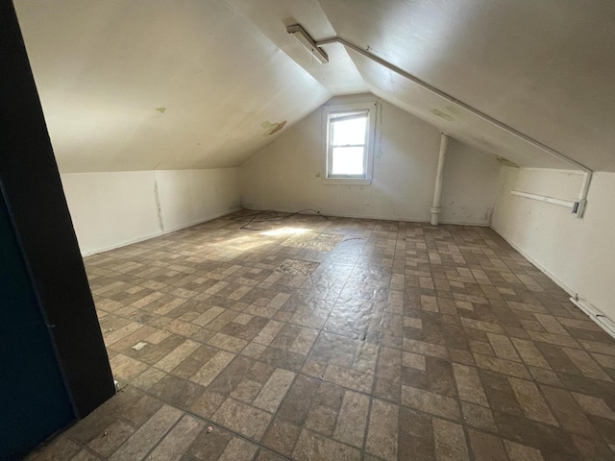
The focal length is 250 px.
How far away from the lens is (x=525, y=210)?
322 centimetres

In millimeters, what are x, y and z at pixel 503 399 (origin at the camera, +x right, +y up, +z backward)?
(979, -845, -1239)

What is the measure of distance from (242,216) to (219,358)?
4.15 metres

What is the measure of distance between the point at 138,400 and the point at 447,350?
5.79 ft

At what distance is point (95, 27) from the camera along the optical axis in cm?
155

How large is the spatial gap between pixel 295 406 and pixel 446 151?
175 inches

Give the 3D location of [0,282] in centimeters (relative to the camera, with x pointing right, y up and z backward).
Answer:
(-109, -19, -88)

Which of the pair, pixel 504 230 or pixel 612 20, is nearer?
pixel 612 20

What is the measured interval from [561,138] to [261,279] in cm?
268

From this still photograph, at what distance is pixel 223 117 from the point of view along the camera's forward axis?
3.37 metres

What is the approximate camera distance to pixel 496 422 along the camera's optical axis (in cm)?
113

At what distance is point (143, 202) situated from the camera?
3.75 m

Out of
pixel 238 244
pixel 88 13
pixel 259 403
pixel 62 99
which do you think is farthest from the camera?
pixel 238 244

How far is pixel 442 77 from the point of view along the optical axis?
1837mm

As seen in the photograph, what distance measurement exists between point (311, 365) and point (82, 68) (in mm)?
2515

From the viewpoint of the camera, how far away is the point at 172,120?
285cm

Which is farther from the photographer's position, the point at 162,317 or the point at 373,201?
the point at 373,201

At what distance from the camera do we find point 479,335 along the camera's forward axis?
5.56 feet

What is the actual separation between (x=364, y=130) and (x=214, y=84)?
3.04 m

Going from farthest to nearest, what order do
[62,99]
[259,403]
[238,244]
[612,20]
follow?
1. [238,244]
2. [62,99]
3. [259,403]
4. [612,20]

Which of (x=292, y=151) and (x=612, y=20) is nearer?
(x=612, y=20)

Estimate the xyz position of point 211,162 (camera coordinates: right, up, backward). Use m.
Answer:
(-1.84, 1.30, -4.76)

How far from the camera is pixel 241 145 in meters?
4.67
